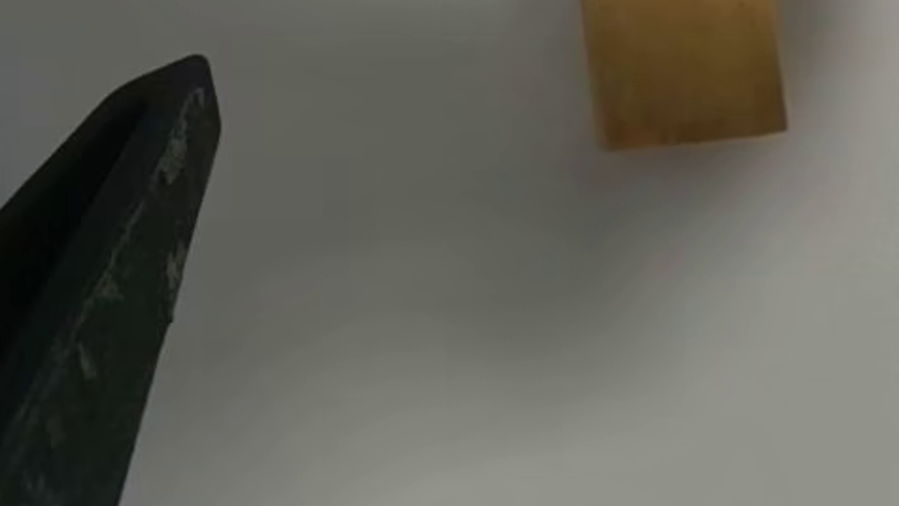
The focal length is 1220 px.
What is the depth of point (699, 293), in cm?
19.0
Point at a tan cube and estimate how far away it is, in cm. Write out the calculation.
Location: (678, 4)
Edges: (588, 57), (774, 35)
Span in pixels = √((774 − 588)² + (57 − 35)²) = 187 px
Real span ≈ 2.5 cm
Depth = focal length × real span ÷ span in pixels = 1220 × 2.5 ÷ 187 = 16.3 cm
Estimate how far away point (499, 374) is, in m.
0.194
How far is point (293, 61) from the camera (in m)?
0.194
